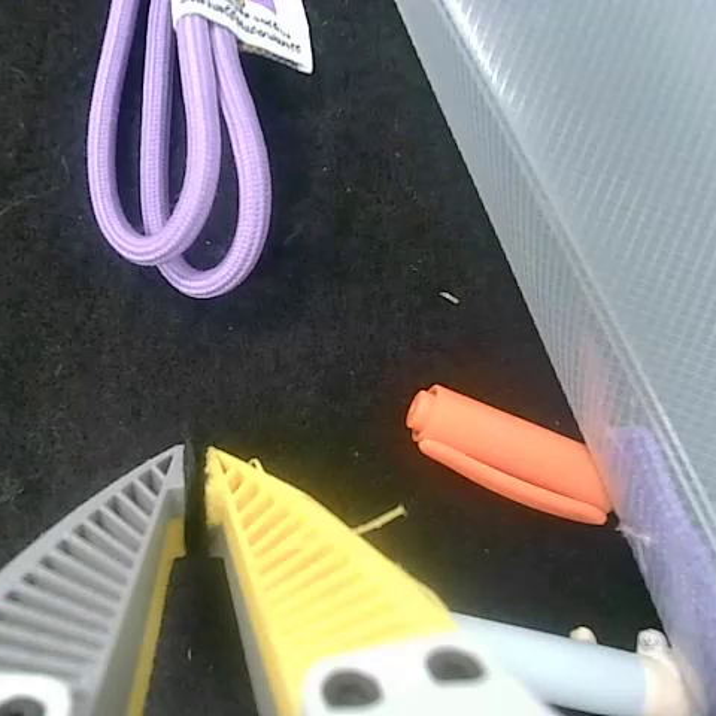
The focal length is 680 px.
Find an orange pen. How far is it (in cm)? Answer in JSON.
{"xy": [510, 455], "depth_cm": 12.7}
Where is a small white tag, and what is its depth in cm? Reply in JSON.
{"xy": [243, 23], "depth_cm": 13.4}
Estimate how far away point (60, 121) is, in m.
0.141
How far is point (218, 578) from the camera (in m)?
0.130
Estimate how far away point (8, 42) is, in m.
0.142
